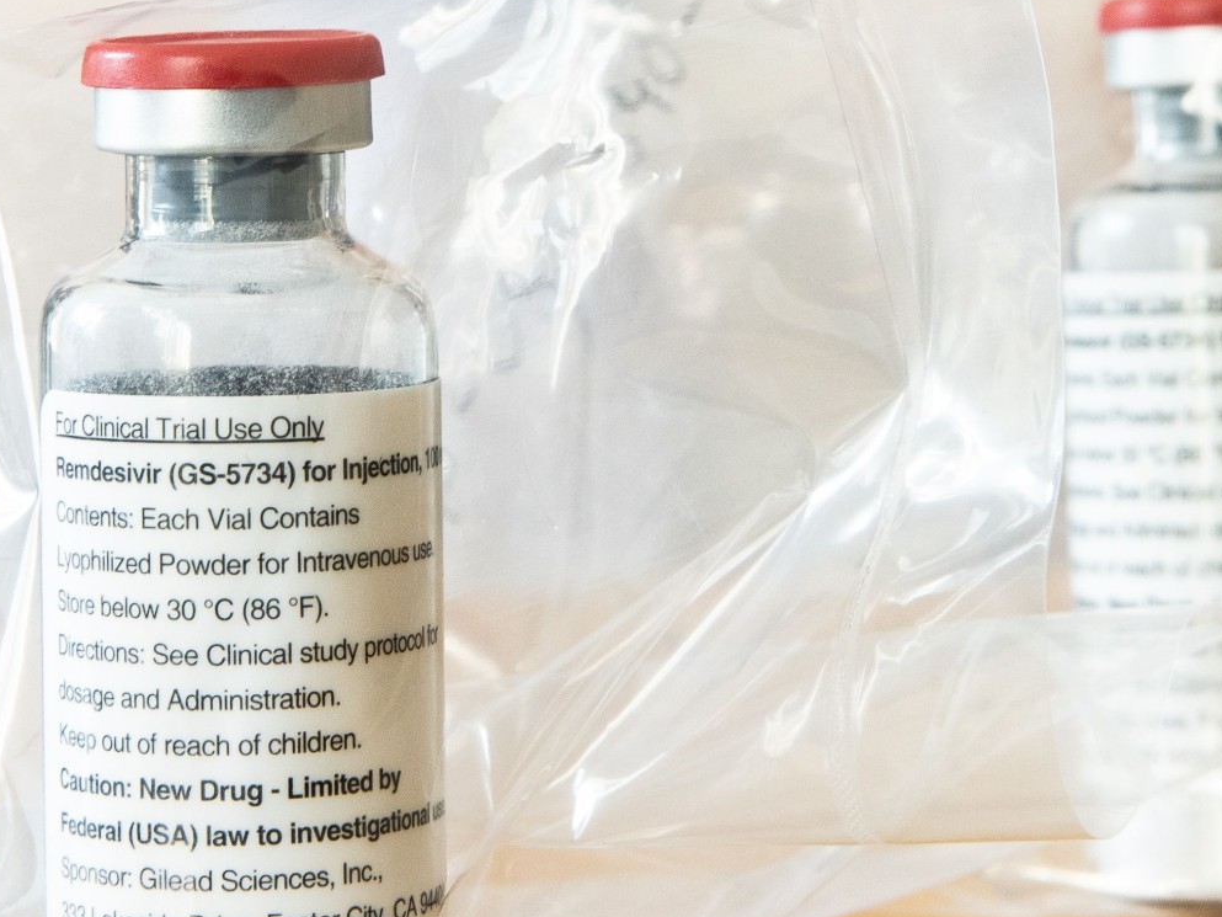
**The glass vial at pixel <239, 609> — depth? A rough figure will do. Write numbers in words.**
two hundred forty-two millimetres

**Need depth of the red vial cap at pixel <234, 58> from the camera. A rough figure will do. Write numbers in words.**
two hundred forty millimetres

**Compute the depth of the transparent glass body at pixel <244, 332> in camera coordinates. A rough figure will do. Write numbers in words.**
two hundred forty-five millimetres

